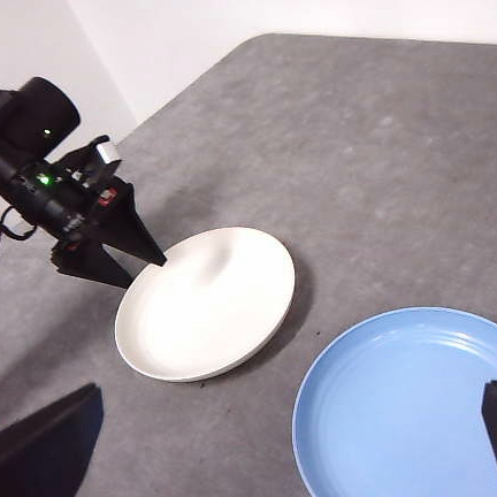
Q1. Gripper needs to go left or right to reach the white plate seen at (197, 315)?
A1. left

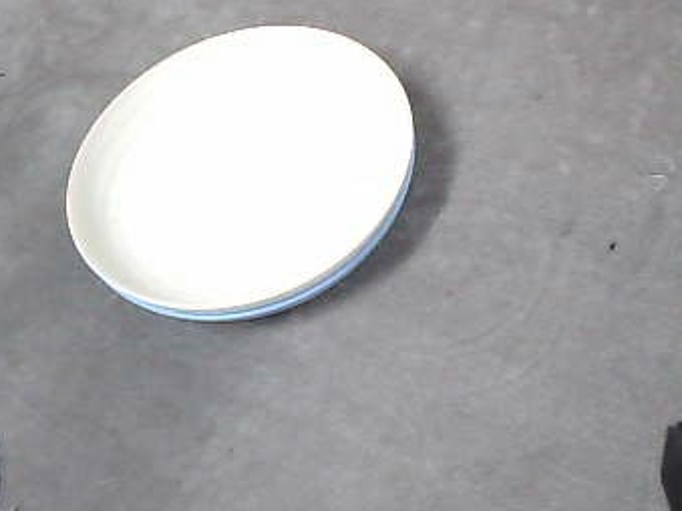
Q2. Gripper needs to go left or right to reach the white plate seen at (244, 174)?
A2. left

